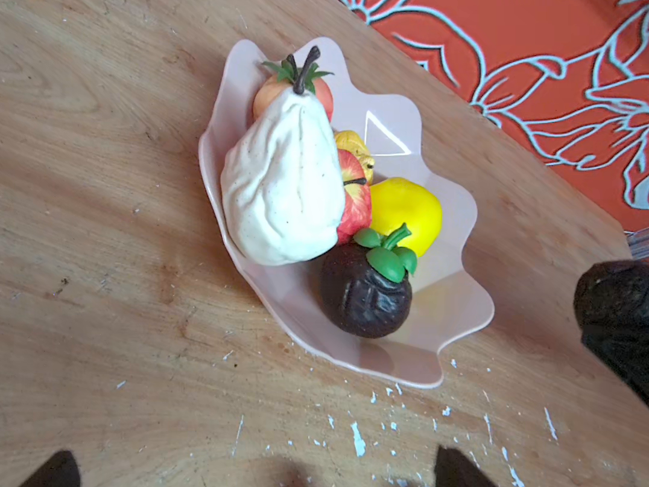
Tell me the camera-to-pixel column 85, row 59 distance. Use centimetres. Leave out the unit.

26.0

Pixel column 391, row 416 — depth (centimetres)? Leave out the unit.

31.6

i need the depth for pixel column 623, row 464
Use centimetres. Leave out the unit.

50.0

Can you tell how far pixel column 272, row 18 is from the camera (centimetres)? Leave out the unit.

42.1

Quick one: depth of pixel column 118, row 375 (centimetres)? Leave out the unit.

20.2

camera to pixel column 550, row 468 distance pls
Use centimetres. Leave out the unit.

41.5

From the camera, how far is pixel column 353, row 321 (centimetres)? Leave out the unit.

26.2

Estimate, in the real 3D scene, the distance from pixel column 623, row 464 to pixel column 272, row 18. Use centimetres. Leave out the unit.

58.0

